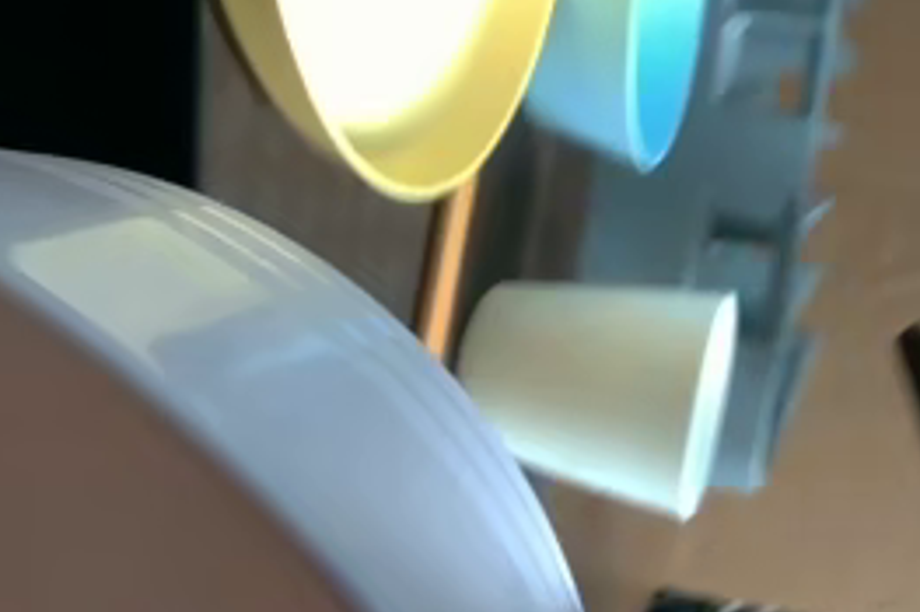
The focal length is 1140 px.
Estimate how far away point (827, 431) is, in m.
1.032
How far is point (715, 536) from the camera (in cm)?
106.2
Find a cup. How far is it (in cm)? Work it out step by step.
Pixel: (599, 361)
Opposite edges: (572, 479), (610, 287)
Size in the image = sqrt((610 - 572)**2 + (479 - 287)**2) = 196 px
True size ~ 6.4 cm
Distance = focal length * true size / size in the image = 1140 * 6.4 / 196 = 37.2 cm
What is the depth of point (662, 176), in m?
0.478
